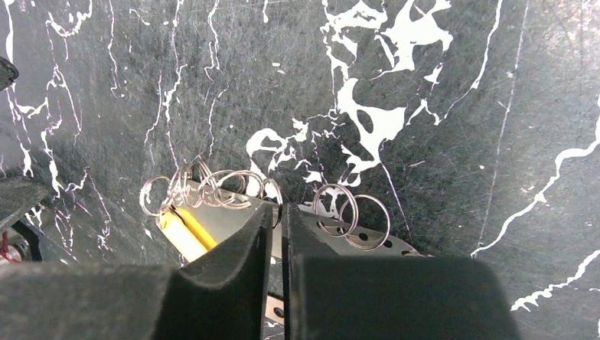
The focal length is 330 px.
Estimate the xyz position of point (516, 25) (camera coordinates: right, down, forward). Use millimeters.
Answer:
(64, -43, 98)

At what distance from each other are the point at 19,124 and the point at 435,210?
0.292 m

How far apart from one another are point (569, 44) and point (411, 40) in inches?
1.70

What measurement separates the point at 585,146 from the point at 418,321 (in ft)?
0.353

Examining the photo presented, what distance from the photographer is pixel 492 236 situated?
0.125 m

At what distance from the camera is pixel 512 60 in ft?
0.335

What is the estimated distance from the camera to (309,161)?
14.7 cm

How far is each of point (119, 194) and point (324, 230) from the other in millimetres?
150

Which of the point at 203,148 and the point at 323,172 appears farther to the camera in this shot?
the point at 203,148

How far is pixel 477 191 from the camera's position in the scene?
121 millimetres

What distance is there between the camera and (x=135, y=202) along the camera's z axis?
21.6 centimetres

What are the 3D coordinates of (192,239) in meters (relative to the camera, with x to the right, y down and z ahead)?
(-0.067, 0.043, 0.203)

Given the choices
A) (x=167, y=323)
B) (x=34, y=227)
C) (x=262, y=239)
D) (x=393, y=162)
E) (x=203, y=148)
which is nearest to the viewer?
(x=167, y=323)

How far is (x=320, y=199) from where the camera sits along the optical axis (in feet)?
0.500

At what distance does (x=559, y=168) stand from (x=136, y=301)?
0.414 ft

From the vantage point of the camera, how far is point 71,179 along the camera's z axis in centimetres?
24.1

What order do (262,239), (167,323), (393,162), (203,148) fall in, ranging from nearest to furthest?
(167,323), (262,239), (393,162), (203,148)

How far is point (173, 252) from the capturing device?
0.220 metres

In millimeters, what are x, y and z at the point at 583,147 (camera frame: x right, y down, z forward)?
(87, -7, 103)

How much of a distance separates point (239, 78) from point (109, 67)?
8.5 centimetres

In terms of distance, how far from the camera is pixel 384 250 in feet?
0.480

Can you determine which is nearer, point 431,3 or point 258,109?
point 431,3

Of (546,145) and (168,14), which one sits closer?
(546,145)
